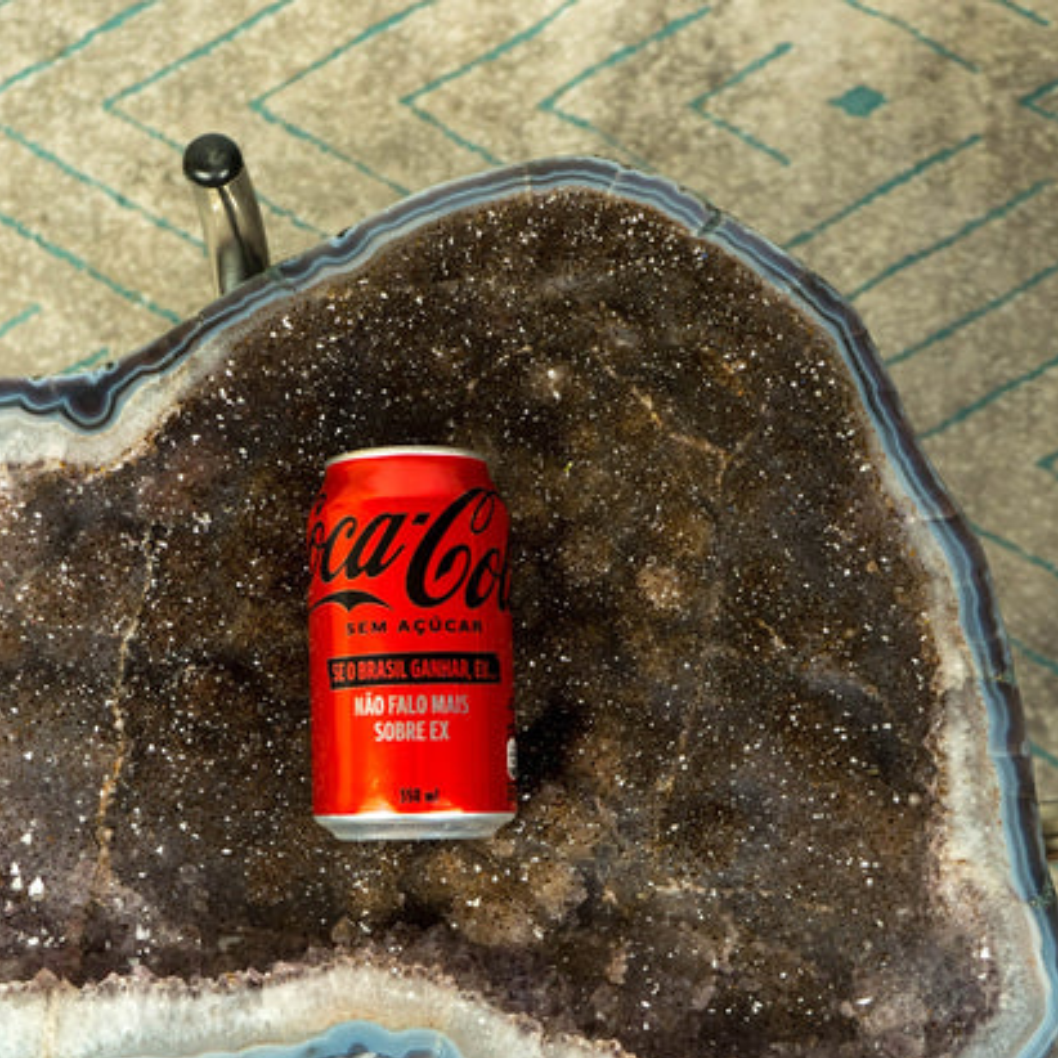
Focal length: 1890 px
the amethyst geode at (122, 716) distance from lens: 65.8 cm
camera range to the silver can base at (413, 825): 60.0 cm
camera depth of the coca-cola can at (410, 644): 59.0 cm
